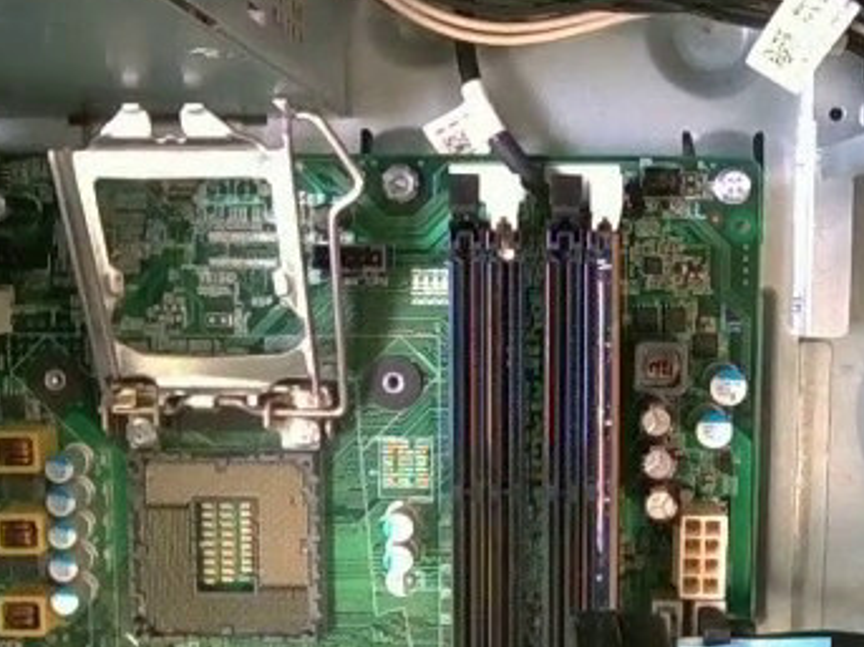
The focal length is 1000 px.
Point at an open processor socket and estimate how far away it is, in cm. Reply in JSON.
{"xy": [225, 555], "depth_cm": 22.2}
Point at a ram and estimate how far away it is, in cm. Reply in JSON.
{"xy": [600, 429], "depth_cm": 21.0}
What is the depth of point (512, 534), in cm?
21.8
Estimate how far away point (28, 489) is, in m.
0.22
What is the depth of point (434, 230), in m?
0.22
